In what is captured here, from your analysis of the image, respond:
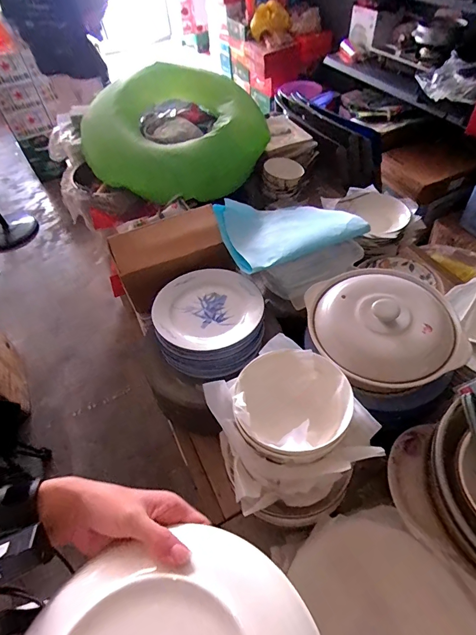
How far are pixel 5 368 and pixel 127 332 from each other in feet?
1.868

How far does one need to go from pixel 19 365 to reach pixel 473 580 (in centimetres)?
193.4

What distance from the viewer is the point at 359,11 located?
83.66 inches

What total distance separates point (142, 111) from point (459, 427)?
1.211m

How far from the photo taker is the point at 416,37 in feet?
6.072

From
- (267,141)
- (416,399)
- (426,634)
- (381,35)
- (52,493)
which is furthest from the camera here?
(381,35)

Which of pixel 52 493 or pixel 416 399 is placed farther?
pixel 416 399

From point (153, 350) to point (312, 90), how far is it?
1.943 m

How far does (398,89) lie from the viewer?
204.0 centimetres

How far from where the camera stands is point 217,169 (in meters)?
1.138

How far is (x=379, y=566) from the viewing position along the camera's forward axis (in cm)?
51.0

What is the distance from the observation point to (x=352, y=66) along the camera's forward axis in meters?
2.259

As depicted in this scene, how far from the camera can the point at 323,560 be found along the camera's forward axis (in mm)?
518

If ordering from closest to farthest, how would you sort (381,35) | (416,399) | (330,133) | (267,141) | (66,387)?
(416,399) < (267,141) < (330,133) < (66,387) < (381,35)

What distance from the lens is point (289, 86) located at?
2.464 meters

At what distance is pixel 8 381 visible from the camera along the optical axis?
5.644 ft

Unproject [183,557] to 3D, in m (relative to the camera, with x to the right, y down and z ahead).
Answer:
(-0.045, 0.197, 0.300)

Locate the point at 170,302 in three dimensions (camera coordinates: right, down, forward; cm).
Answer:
(-12.9, -2.8, 69.4)

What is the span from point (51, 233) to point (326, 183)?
2046 millimetres

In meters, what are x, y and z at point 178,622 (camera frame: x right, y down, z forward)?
(-0.044, 0.226, 0.270)

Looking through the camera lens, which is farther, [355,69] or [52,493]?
[355,69]

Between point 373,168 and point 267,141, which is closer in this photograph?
point 267,141

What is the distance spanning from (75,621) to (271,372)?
1.104 ft
